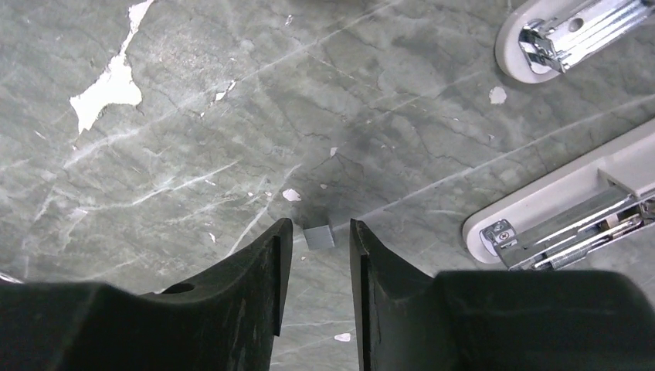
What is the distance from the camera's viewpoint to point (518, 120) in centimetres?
13.7

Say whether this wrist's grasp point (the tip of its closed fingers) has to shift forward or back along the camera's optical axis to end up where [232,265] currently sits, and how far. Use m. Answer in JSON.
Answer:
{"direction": "back", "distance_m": 0.058}

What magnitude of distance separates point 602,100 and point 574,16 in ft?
0.152

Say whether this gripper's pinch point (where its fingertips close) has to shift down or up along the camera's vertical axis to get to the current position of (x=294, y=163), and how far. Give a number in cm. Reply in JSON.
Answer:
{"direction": "up", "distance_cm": 2.7}

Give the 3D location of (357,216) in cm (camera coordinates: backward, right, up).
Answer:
(-16.0, 1.1, -1.6)

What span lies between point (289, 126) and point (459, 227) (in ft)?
0.315

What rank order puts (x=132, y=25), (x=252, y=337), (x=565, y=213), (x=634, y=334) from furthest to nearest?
1. (x=565, y=213)
2. (x=132, y=25)
3. (x=252, y=337)
4. (x=634, y=334)

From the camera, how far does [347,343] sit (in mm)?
210

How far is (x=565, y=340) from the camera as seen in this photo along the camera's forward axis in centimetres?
3.0

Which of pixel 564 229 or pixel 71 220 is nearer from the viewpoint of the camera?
pixel 564 229

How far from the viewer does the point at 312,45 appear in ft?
0.395

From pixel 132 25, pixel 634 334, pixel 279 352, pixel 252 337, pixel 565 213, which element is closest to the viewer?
pixel 634 334

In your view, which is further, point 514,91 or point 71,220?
point 71,220

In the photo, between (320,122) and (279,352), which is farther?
(279,352)

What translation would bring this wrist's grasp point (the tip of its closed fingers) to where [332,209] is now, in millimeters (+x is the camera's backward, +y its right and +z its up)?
(-8, 5, 7)

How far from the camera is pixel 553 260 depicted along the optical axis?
13.8 cm

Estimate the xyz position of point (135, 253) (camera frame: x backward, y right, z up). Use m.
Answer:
(-0.168, -0.100, -0.035)

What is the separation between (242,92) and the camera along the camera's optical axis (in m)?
0.128

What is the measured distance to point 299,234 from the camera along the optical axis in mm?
165

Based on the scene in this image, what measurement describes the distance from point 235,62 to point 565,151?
0.142 meters

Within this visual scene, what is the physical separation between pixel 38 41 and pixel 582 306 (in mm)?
166

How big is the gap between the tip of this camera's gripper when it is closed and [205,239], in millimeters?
60

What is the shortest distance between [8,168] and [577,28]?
0.736 feet

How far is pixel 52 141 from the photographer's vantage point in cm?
13.7

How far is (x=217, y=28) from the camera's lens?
0.117 m

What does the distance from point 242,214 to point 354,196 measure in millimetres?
54

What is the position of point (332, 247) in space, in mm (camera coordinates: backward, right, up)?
(-169, -1, -32)
